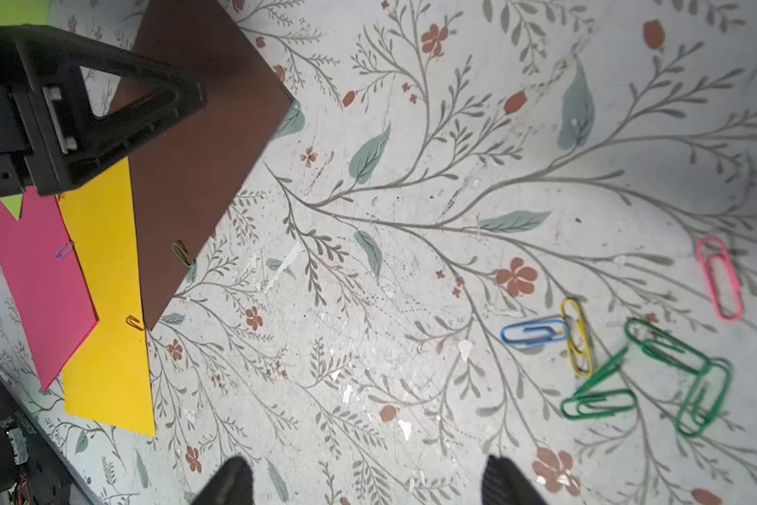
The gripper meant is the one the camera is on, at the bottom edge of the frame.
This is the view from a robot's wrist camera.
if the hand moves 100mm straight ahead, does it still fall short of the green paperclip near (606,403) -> no
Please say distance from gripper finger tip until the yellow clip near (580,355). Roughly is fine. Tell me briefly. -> Roughly 111mm.
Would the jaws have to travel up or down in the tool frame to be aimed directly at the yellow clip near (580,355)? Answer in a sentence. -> Move down.
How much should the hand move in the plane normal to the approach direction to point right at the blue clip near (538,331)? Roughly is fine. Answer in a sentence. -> It's 68mm to the right and 24mm down.
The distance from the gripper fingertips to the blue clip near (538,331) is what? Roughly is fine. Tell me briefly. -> roughly 108mm
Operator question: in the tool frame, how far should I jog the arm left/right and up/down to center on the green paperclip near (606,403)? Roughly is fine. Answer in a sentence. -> You'd move 90mm to the right and 40mm down.
